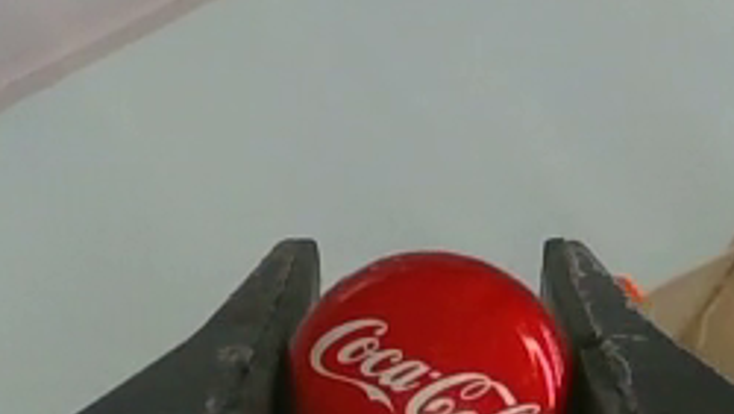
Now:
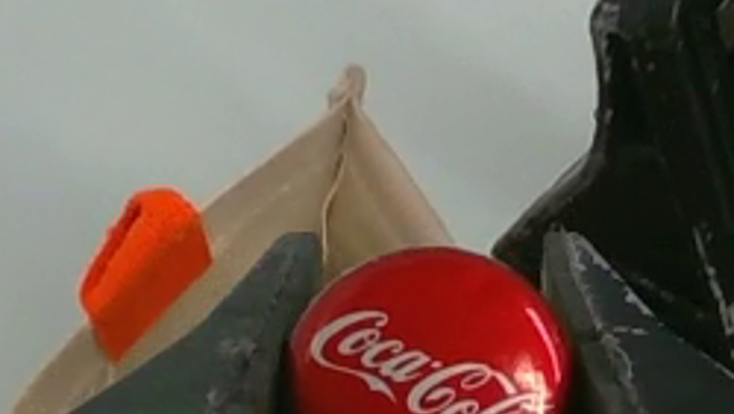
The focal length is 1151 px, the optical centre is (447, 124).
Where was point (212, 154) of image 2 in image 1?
hidden
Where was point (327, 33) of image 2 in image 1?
[662, 194]
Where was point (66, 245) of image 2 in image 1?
hidden
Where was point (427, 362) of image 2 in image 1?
on the gripper
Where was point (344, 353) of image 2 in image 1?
on the gripper
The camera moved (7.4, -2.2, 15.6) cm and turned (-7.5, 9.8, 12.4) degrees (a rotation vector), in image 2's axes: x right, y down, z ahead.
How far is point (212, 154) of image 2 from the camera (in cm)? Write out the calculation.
In image 1: hidden, so can't triangulate
Depth ≈ 59.1 cm
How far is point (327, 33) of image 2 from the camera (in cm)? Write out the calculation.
In image 1: (662, 194)
Lens distortion: small
Corrected for the turn = (662, 194) rotated by (7.5, -9.8, -12.4) degrees = (458, 18)
Parallax in x = 458 − 327 = 131 px
Pixels from centre = 458 − 447 = 11 px
Depth = (focal length × move right − pixels from centre × move ahead) / parallax = (1151 × 7.4 − 11 × 15.6) / 131 = (8517.4 − 171.6) / 131 = 8345.8 / 131 = 63.7 cm
